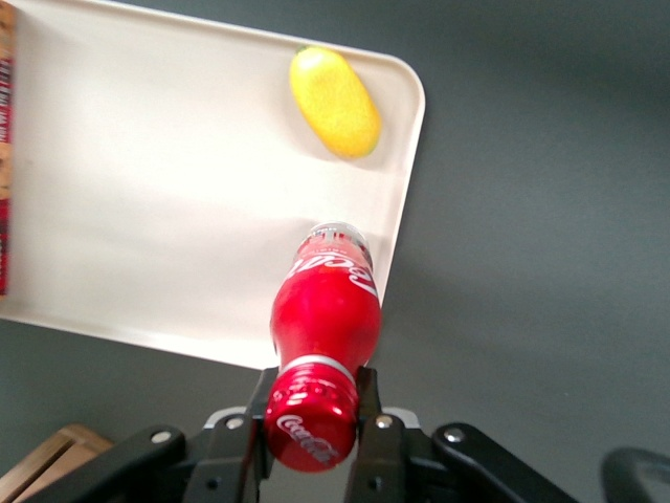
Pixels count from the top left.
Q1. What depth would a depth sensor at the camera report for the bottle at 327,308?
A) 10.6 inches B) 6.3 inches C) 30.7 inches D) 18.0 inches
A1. B) 6.3 inches

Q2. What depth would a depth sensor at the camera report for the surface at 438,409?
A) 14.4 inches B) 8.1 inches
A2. A) 14.4 inches

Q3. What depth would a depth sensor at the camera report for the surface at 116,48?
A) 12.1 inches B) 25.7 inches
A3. A) 12.1 inches

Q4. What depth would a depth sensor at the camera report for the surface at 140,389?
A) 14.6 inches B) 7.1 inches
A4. A) 14.6 inches

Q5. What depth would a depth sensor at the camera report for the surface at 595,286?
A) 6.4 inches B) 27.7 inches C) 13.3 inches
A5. C) 13.3 inches

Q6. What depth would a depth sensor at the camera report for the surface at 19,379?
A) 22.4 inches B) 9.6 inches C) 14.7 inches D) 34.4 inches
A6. C) 14.7 inches

